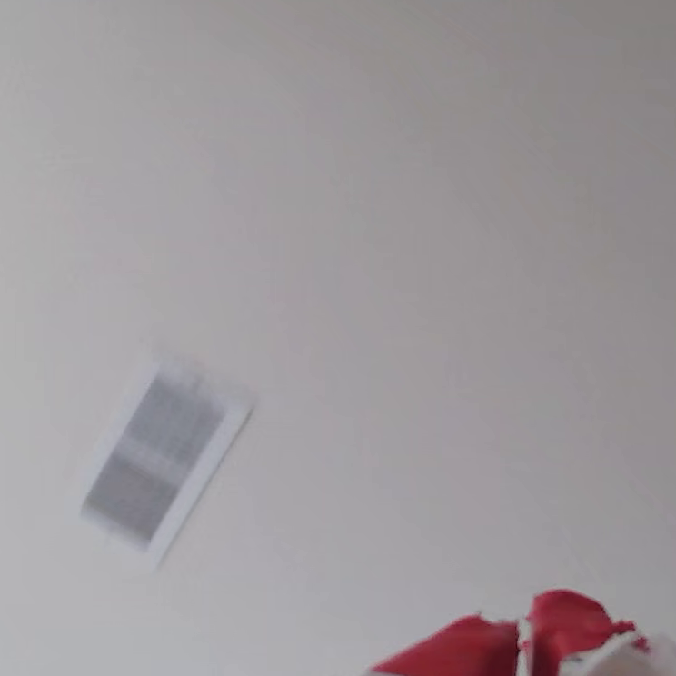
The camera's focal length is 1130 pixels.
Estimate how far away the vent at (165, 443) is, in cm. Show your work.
Actual span: about 17.1 cm
Edge pixels: (112, 532), (206, 377)
Span in pixels = sqrt((206 - 112)^2 + (532 - 377)^2) = 181 px
Depth = focal length * actual span / span in pixels = 1130 * 17.1 / 181 = 106.8 cm
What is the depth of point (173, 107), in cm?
101.2
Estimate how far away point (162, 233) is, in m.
1.008
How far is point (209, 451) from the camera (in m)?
1.012
